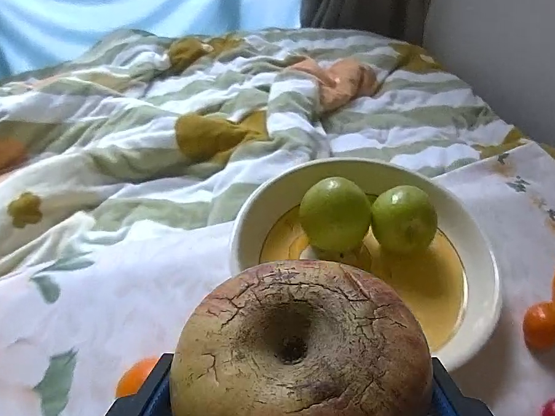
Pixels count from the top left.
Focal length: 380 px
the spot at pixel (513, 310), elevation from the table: 0 mm
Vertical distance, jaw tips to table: 108 mm
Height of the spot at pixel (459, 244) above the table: 15 mm
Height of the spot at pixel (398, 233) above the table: 38 mm
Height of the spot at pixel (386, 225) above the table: 40 mm
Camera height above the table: 233 mm
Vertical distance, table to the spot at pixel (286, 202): 19 mm
